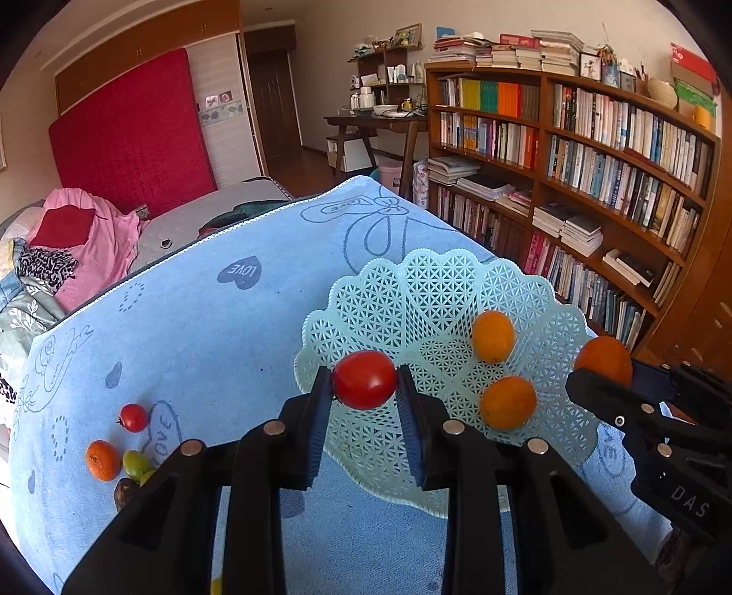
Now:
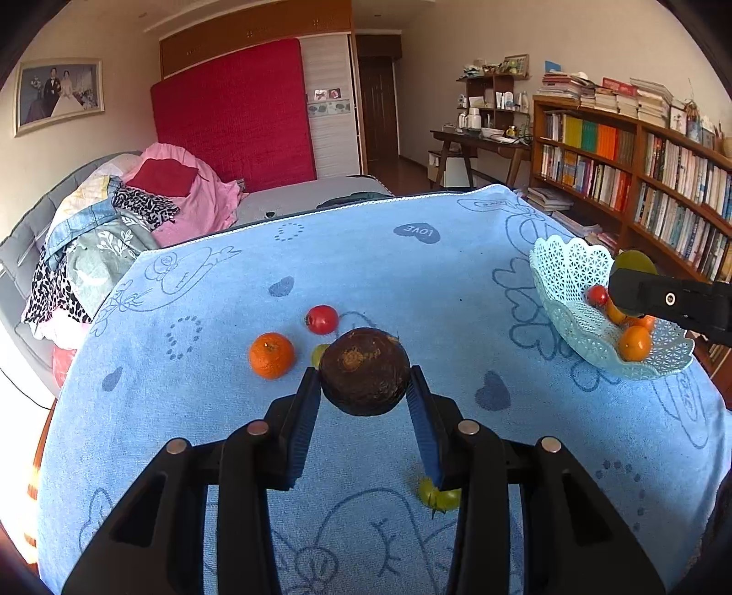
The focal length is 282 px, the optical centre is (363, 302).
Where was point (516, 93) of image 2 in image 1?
[409, 65]
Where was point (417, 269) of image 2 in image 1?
[224, 332]
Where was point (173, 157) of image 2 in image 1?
[70, 202]
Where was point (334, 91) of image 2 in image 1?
[225, 94]
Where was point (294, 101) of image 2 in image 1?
[185, 114]
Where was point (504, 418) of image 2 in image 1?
[294, 527]
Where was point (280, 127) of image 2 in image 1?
[174, 143]
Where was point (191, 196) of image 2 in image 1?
[89, 242]
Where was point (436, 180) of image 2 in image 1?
[336, 166]
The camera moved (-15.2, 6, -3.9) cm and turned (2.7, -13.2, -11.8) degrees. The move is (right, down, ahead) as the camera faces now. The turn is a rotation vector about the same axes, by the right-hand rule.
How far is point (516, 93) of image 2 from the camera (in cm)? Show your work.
Match in image 1: (409, 65)
Lens distortion: too large to triangulate
Depth by eye ≈ 154.4 cm
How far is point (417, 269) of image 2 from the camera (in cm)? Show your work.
Match in image 1: (224, 332)
Lens distortion: too large to triangulate
Depth by eye ≈ 33.6 cm
